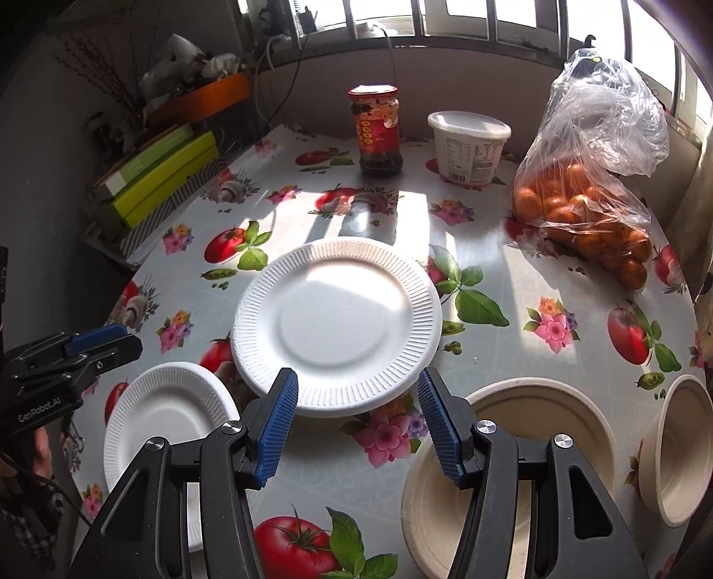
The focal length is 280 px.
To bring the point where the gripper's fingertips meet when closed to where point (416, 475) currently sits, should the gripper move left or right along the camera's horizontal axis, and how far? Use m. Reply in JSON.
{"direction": "right", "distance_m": 0.029}

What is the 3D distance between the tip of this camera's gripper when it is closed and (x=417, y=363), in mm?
71

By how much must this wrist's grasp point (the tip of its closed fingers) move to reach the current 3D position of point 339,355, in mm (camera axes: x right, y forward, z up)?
(-14, 85, -6)

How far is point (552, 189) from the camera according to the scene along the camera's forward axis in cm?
24.5

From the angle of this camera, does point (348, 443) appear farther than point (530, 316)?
No

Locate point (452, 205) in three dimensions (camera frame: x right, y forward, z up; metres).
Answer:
(0.121, 0.314, 0.121)

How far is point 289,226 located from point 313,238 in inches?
1.83

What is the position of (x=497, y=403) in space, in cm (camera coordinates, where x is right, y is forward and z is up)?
(8.0, 13.3, -5.8)

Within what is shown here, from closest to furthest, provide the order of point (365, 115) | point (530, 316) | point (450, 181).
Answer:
point (530, 316) < point (365, 115) < point (450, 181)

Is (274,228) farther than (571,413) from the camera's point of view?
Yes

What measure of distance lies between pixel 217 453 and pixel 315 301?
191 mm

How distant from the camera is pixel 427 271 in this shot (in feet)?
0.83

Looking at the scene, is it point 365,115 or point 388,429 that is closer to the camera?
point 388,429

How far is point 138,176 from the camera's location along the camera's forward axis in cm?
37.6

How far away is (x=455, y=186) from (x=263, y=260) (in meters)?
0.28

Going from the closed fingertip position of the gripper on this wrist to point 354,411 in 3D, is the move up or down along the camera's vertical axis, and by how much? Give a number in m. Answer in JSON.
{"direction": "down", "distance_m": 0.035}

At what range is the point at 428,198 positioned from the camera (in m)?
0.33

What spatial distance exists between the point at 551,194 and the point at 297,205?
0.33 metres

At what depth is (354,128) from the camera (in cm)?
52.0

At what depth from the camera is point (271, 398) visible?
9.2 centimetres

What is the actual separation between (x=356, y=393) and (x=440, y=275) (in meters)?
0.14

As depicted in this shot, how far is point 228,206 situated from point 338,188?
0.18 m

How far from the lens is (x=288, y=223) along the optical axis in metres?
0.33

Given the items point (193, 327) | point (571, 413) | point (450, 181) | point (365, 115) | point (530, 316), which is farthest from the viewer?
point (450, 181)

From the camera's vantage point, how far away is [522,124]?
1.203ft

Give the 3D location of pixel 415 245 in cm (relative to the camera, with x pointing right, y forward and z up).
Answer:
(6.2, 27.7, 6.0)

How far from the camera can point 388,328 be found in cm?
22.2
